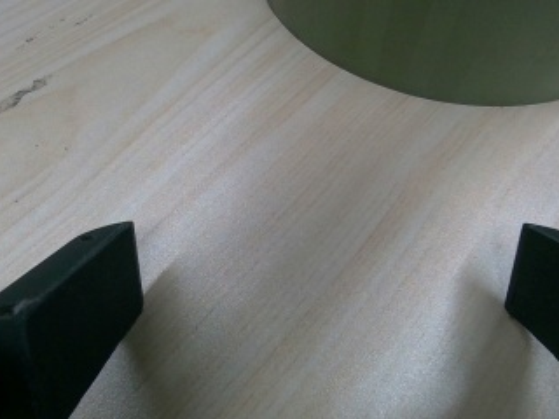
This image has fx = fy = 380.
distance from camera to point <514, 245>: 0.102 m.
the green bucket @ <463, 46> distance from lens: 0.105 m.
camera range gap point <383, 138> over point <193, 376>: 0.030 m.
